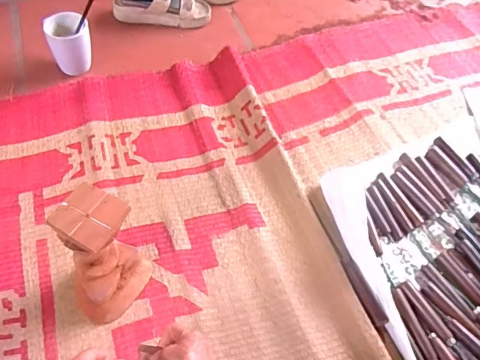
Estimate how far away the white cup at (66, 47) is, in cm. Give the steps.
Endpoints: (67, 11), (68, 75)
Physical size ≈ 13.4 cm
Apparent size = sqrt((68 - 67)^2 + (75 - 11)^2) = 64 px
Focal length ≈ 450 px
Depth = focal length * physical size / apparent size = 450 * 13.4 / 64 = 94.2 cm
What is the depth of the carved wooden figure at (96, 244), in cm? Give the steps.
Endpoints: (77, 186), (125, 312)
Physical size ≈ 19.4 cm
Apparent size = sqrt((125 - 77)^2 + (312 - 186)^2) = 135 px
Depth = focal length * physical size / apparent size = 450 * 19.4 / 135 = 64.7 cm
